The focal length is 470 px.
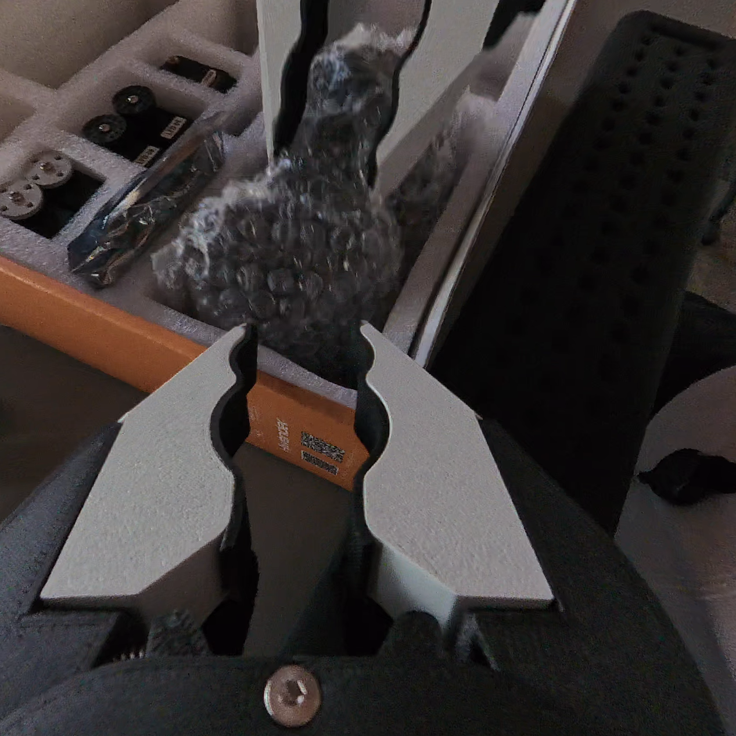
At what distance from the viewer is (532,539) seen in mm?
75

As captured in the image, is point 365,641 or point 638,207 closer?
point 365,641

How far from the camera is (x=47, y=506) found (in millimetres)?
70

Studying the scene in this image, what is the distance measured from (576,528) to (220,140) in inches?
8.16

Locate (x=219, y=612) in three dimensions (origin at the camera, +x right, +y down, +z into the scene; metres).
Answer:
(-0.063, 0.101, 0.187)

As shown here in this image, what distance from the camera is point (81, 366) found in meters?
0.222

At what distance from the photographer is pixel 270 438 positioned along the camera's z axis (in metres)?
0.187

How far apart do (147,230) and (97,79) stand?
100mm

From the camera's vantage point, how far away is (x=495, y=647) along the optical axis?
0.060 m

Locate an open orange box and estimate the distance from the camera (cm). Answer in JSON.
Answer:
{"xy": [21, 289], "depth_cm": 15.3}

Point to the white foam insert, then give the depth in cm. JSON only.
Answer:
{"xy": [88, 96], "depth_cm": 20.8}

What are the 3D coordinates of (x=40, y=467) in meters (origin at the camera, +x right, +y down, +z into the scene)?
(-0.153, 0.047, 0.198)

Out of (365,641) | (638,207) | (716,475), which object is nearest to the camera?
(365,641)

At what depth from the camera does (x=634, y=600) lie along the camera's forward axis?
6.8 centimetres

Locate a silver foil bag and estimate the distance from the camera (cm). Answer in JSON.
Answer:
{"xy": [148, 204], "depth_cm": 17.9}

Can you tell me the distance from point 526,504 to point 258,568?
0.499 feet

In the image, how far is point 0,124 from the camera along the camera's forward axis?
20.1 centimetres

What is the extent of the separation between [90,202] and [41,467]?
0.122 metres

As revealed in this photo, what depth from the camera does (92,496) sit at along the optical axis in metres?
0.073

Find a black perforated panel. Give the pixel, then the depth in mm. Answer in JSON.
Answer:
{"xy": [595, 234], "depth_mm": 281}

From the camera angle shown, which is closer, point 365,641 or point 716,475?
point 365,641
